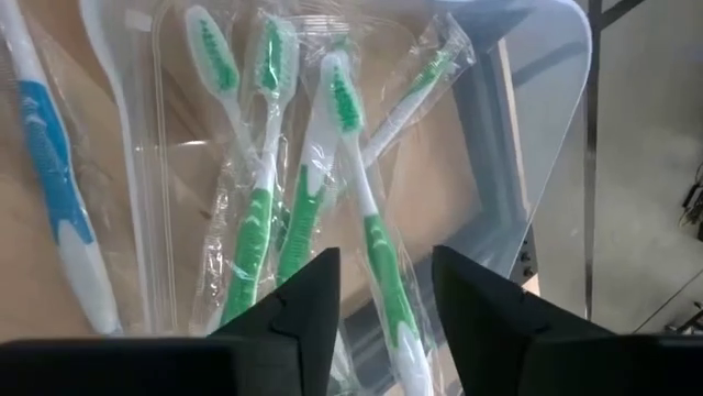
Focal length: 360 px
hand lateral shift for the green-bristled toothbrush at (211, 54) (centimetres; use signs: + is right) = -6
remaining stroke from the fingertips to the green-bristled toothbrush at (211, 54) (centimetres) = 3
EE vertical move in image to aim at the green-bristled toothbrush at (211, 54) = up
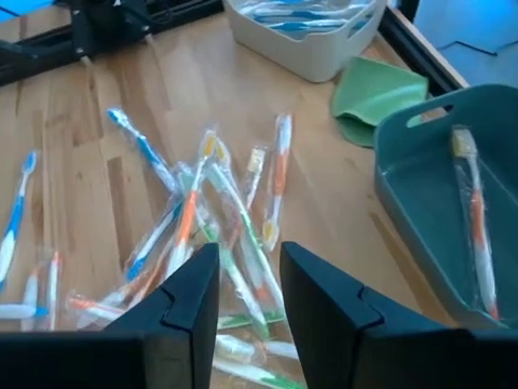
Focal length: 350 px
hand lateral shift for the dark teal bin at (513, 125) (centimetres; use signs: + is right) = 26
remaining stroke from the fingertips to the dark teal bin at (513, 125) (centimetres) = 23
